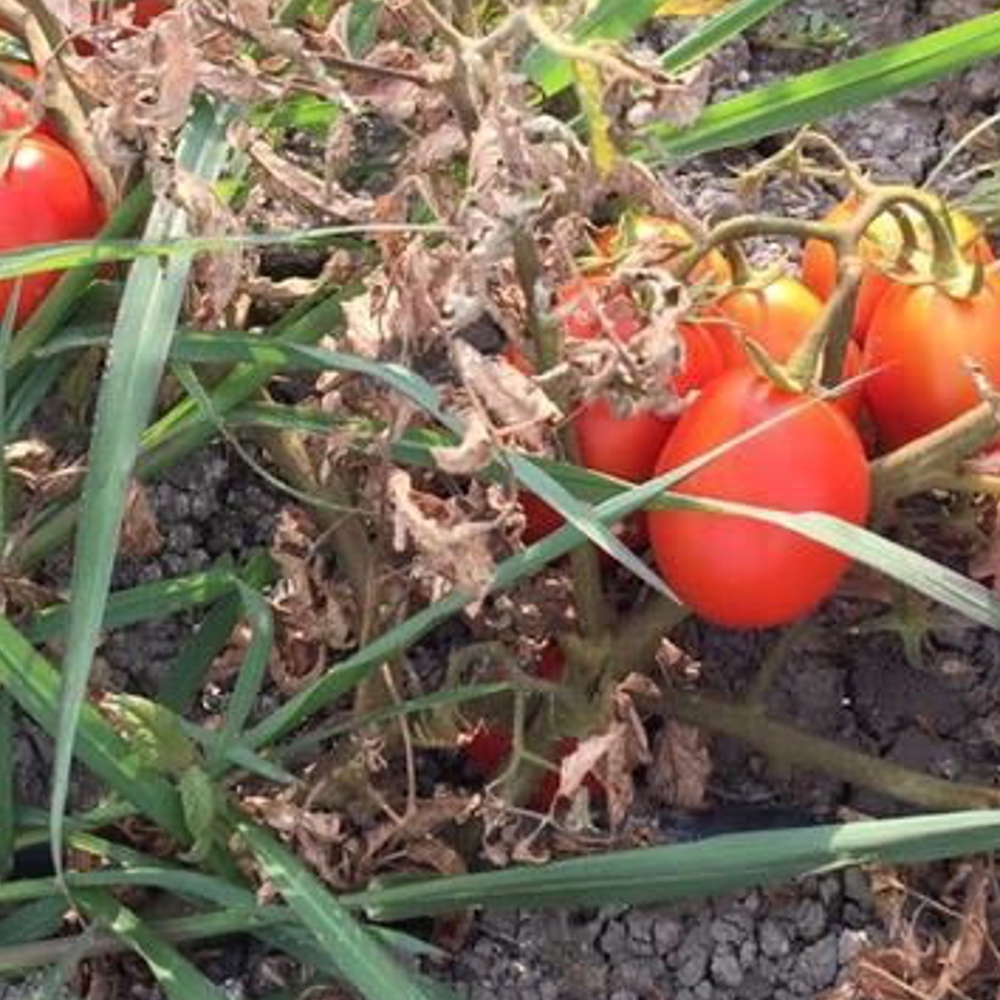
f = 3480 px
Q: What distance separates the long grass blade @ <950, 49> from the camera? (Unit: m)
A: Roughly 0.858 meters.
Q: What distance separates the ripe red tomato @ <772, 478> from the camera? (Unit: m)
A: Roughly 0.818 meters.
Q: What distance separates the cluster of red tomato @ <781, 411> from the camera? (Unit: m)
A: Roughly 0.819 meters.
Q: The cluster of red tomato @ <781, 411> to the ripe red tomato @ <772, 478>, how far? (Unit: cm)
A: Roughly 1.6 centimeters.
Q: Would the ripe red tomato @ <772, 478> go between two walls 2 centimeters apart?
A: Nope.
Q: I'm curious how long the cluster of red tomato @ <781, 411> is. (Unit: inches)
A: Roughly 5.1 inches.
